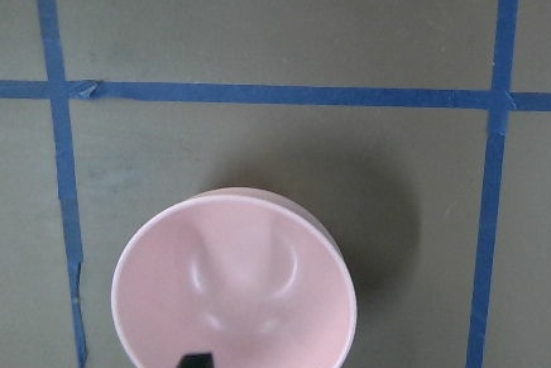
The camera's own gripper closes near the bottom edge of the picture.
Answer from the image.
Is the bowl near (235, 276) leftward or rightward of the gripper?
Left, I think.
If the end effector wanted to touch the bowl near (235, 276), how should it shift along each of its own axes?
Shift 7.7 cm to the left, 3.1 cm down and 17.3 cm forward.
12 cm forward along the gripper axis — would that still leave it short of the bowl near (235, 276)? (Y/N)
Y.
